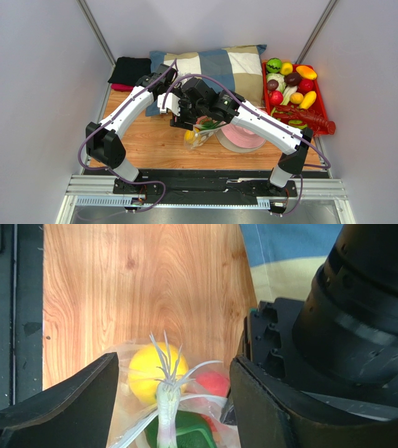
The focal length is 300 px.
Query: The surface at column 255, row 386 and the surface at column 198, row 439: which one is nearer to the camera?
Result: surface at column 255, row 386
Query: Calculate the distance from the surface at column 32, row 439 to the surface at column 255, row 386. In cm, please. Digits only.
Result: 6.8
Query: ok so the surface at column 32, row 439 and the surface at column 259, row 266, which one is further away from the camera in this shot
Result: surface at column 259, row 266
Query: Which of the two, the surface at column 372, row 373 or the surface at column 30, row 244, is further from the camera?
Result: surface at column 30, row 244
